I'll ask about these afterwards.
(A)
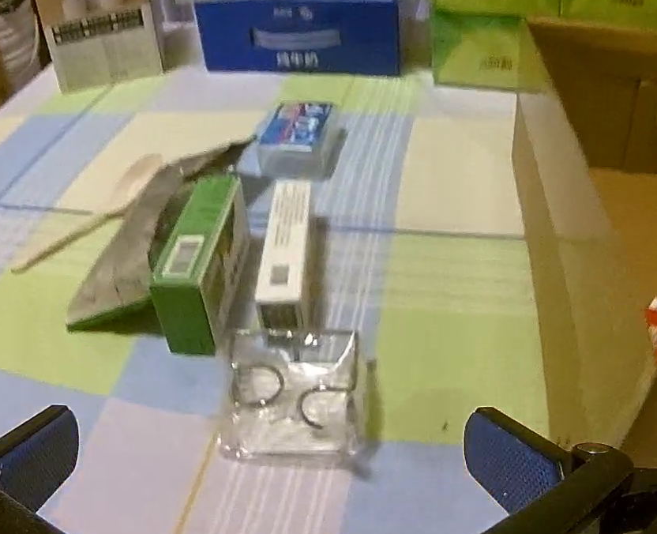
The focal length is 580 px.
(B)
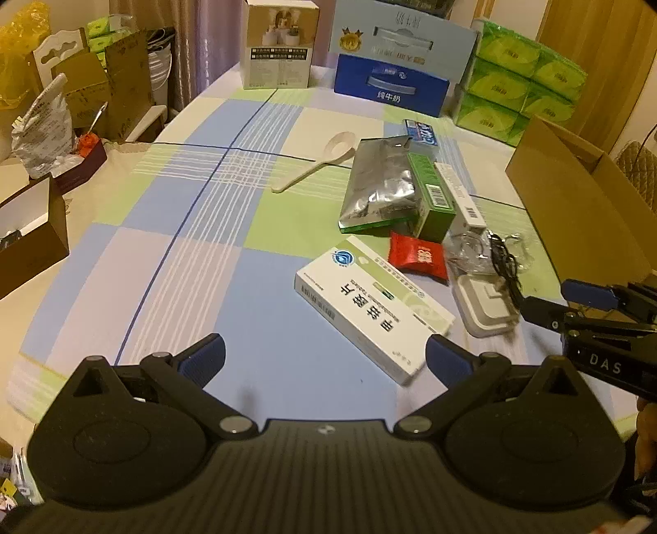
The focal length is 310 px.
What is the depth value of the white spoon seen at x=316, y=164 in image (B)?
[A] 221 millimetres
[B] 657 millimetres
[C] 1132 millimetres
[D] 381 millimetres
[D]

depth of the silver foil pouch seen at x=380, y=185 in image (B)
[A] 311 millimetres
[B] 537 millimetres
[A]

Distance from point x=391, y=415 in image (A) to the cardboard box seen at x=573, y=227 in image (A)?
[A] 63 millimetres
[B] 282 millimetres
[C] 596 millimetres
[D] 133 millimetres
[D]

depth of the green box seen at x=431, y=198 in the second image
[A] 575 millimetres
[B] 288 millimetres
[B]

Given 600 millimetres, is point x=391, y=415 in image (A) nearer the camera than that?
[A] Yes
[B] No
[A]

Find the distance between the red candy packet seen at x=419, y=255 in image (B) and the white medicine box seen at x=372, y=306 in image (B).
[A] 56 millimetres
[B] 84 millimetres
[B]

